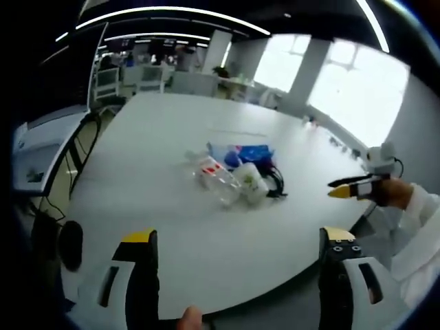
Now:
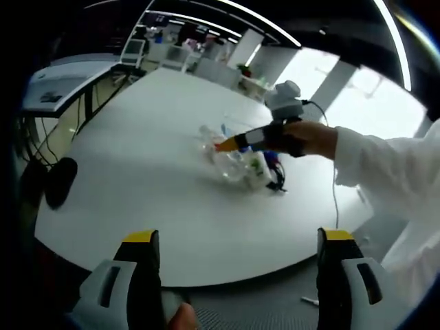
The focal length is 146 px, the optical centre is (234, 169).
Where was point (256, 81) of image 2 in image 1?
[235, 79]
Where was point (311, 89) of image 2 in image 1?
[290, 75]
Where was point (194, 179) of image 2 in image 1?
[192, 211]
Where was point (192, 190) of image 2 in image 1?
[192, 224]
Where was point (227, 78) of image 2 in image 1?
[205, 84]
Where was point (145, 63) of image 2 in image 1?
[123, 90]
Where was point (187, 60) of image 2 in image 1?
[163, 77]
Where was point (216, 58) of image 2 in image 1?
[190, 66]
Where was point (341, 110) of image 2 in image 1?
[325, 87]
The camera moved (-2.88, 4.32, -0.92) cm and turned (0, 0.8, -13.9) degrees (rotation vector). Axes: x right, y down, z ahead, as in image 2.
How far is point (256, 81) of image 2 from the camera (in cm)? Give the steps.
Same point in image 1: (235, 79)
Lens distortion: too large to triangulate
Depth ≈ 311.2 cm
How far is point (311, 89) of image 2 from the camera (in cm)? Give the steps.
Same point in image 1: (290, 75)
Lens distortion: too large to triangulate
Depth ≈ 285.0 cm
